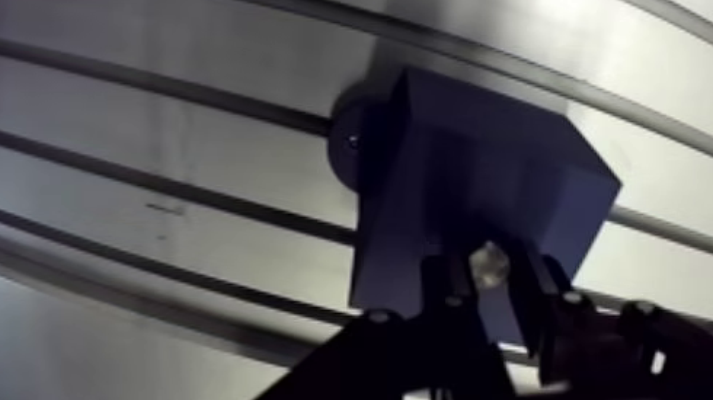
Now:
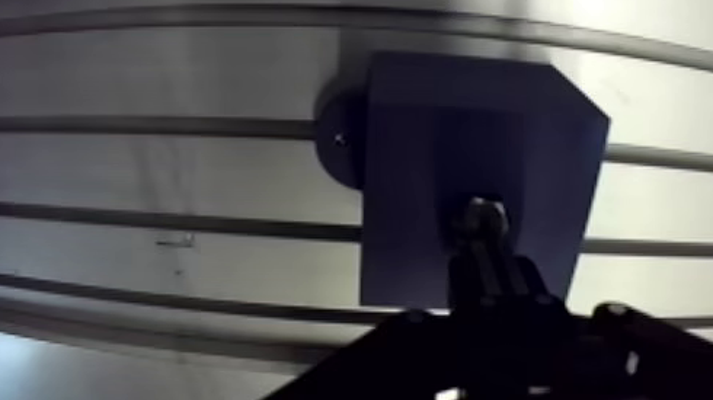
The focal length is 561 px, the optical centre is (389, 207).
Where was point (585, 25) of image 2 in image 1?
[608, 89]
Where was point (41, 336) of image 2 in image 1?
[3, 272]
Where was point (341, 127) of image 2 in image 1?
[356, 130]
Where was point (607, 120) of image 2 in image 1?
[619, 184]
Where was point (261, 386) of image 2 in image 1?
[219, 364]
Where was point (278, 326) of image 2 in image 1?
[247, 309]
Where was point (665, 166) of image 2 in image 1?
[647, 232]
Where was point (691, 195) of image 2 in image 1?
[664, 263]
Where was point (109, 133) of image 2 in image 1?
[126, 85]
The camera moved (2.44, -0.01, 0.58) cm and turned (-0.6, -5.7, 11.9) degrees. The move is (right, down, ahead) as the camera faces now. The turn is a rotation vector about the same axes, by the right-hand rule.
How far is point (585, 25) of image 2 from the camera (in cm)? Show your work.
Same point in image 1: (608, 89)
Lens distortion: too large to triangulate
Depth ~ 21.3 cm
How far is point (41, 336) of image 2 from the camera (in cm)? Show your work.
Same point in image 1: (3, 272)
Lens distortion: too large to triangulate
Depth ~ 28.3 cm
